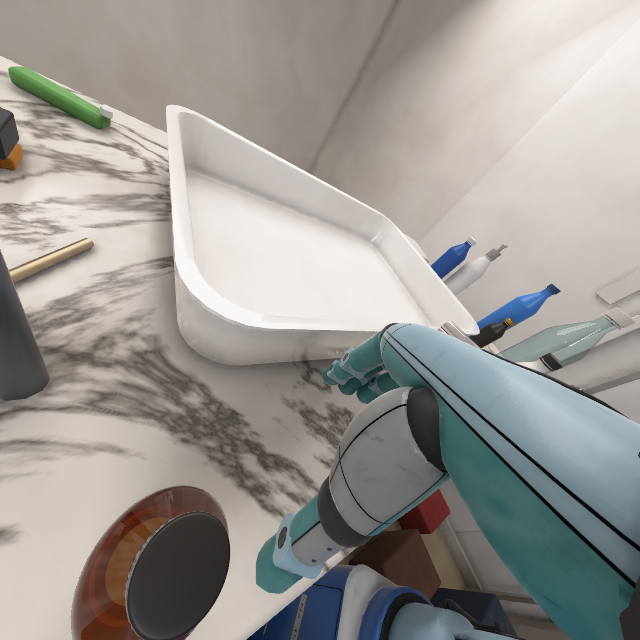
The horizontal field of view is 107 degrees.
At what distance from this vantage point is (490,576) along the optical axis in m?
1.154

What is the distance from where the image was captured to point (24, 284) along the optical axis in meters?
0.206

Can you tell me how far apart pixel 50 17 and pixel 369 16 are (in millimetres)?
2050

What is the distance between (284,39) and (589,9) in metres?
1.747

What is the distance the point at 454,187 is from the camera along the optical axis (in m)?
1.375

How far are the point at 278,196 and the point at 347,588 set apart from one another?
838 millimetres

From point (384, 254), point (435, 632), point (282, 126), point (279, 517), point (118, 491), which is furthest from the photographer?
point (282, 126)

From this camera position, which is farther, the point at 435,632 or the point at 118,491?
the point at 435,632

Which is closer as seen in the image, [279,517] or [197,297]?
[197,297]

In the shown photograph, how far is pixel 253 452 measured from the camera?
0.222 meters

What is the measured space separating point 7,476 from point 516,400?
26.5 centimetres

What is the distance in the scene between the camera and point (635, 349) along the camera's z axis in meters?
0.853

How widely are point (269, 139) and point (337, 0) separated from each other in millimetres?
983

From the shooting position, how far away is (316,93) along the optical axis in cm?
203.1

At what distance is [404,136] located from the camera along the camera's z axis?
165.4cm

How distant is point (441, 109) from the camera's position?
1.457 metres

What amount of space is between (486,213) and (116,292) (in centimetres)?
157.3

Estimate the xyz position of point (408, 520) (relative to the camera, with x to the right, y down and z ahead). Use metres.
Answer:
(0.444, 1.007, 1.173)

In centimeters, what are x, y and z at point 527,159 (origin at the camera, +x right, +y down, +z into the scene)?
(99.3, -76.8, 111.7)

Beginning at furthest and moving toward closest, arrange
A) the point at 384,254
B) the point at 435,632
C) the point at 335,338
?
the point at 384,254, the point at 435,632, the point at 335,338

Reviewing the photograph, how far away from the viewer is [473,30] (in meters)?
1.336

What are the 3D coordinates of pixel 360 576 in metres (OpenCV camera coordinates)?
(0.081, 0.511, 0.465)
